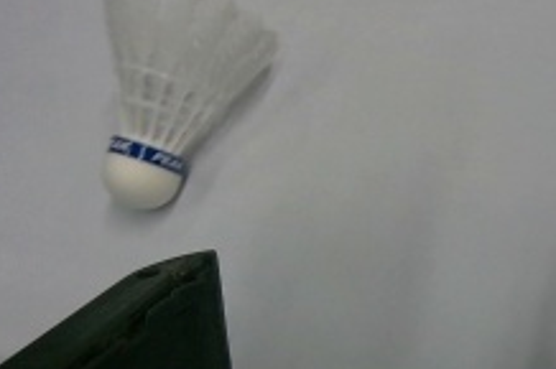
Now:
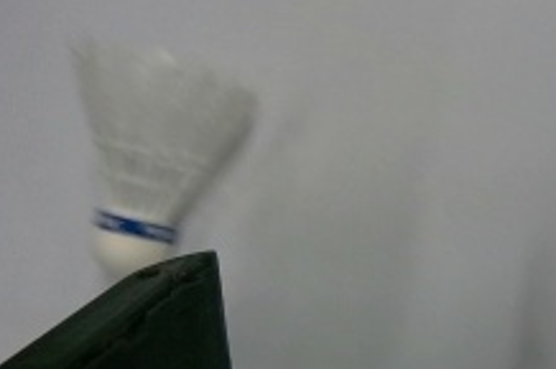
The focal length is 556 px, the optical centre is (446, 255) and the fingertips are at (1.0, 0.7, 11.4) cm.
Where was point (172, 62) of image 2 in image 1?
out of view
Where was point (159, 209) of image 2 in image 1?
[175, 139]
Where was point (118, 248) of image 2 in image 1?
[131, 174]
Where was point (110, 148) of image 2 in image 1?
[130, 71]
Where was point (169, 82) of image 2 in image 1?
[193, 6]
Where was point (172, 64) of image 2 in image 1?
out of view
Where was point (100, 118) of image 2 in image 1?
[122, 41]
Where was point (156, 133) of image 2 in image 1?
[177, 59]
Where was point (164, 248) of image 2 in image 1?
[178, 180]
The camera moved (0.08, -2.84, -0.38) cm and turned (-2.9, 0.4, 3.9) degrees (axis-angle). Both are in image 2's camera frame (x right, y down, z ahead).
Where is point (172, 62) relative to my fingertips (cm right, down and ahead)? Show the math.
Match in image 1: out of view, so can't triangulate
Depth ≈ 18.3 cm
Right of the camera = (x - centre x) × depth / focal length = (172 - 446) × 18.3 / 556 = -9.0 cm
Down from the camera = (y - centre y) × depth / focal length = (62 - 255) × 18.3 / 556 = -6.4 cm
Offset = (right, down, depth) - fingertips = (-9.0, -6.4, 18.3) - (1.0, 0.7, 11.4) = (-10.0, -7.1, 6.9) cm
Between the fingers? no
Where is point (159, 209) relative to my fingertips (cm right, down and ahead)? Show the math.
Match in image 1: (175, 139)
Lens distortion: small
With the camera's turn undone = (175, 139) rotated by (2.9, -0.4, -3.9) degrees = (159, 128)
Shift in y = 128 - 209 = -81 px
Pixels from centre = 128 - 255 = -127 px
Depth = (focal length × move down - pixels from centre × move ahead) / shift = (556 × (-2.84) - (-127) × (-0.38)) / (-81) = (-1579.04 - 48.26) / (-81) = -1627.3 / (-81) = 20.1 cm
Right of the camera = (x - centre x) × depth / focal length = (159 - 446) × 20.1 / 556 = -10.4 cm
Down from the camera = (y - centre y) × depth / focal length = (209 - 255) × 20.1 / 556 = -1.7 cm
Offset = (right, down, depth) - fingertips = (-10.4, -1.7, 20.1) - (1.0, 0.7, 11.4) = (-11.4, -2.4, 8.7) cm
Between the fingers? no
